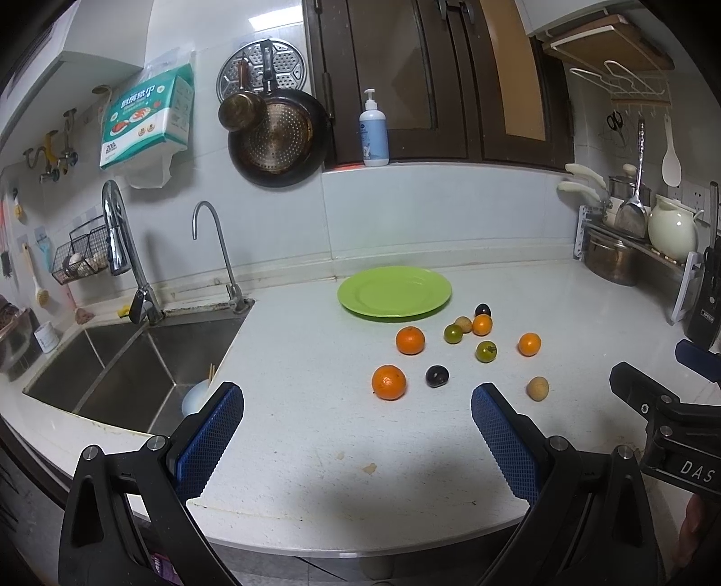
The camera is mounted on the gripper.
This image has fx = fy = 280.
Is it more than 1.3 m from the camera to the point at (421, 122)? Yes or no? No.
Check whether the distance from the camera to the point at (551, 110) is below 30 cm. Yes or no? No.
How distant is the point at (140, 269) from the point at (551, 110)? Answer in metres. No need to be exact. Roughly 1.20 m.
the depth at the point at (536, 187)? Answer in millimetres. Roughly 560 mm.
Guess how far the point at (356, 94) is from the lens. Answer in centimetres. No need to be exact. Roughly 51 cm.
